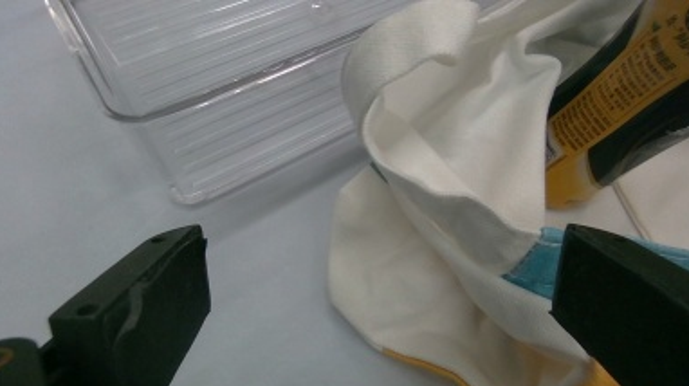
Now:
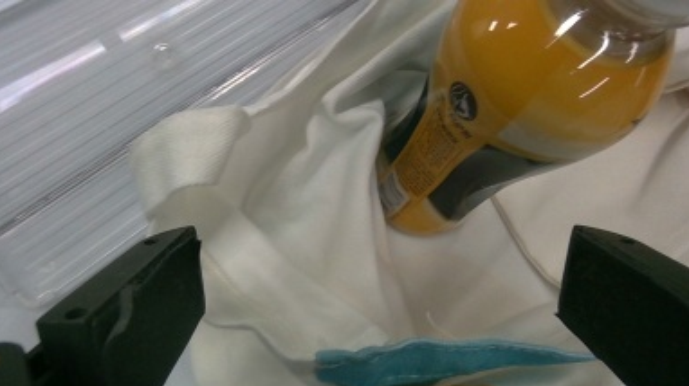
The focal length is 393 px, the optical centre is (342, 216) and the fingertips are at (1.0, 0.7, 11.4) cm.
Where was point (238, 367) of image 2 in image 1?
[377, 290]
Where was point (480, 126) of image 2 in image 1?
out of view
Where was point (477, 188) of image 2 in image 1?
[657, 134]
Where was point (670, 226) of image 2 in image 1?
out of view
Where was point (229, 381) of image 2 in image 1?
[365, 302]
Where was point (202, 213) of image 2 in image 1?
[386, 125]
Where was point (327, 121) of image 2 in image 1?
[510, 61]
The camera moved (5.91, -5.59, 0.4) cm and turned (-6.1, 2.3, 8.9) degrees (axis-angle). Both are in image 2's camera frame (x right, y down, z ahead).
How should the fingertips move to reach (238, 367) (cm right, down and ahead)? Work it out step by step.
Same point in image 1: (377, 290)
Lens distortion: small
With the camera's turn undone = (377, 290) rotated by (6.1, -2.3, -8.9) degrees = (368, 242)
Shift in x = 368 - 238 = 130 px
Pixels from centre = 368 - 342 = 26 px
Depth = (focal length × move right - pixels from centre × move ahead) / shift = (393 × 5.91 - 26 × 0.4) / 130 = (2322.63 - 10.4) / 130 = 2312.23 / 130 = 17.8 cm
Right of the camera = (x - centre x) × depth / focal length = (238 - 342) × 17.8 / 393 = -4.7 cm
Down from the camera = (y - centre y) × depth / focal length = (367 - 216) × 17.8 / 393 = 6.8 cm
Offset = (right, down, depth) - fingertips = (-4.7, 6.8, 17.8) - (1.0, 0.7, 11.4) = (-5.7, 6.1, 6.4) cm
If I closed now, would that point be between the fingertips? no
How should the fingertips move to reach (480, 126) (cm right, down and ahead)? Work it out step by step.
Same point in image 1: out of view, so can't triangulate
Estimated depth ≈ 11.0 cm
Right of the camera = (x - centre x) × depth / focal length = (480 - 342) × 11.0 / 393 = 3.9 cm
Down from the camera = (y - centre y) × depth / focal length = (126 - 216) × 11.0 / 393 = -2.5 cm
Offset = (right, down, depth) - fingertips = (3.9, -2.5, 11.0) - (1.0, 0.7, 11.4) = (2.9, -3.2, -0.4) cm
If I closed now, would that point be between the fingertips? no
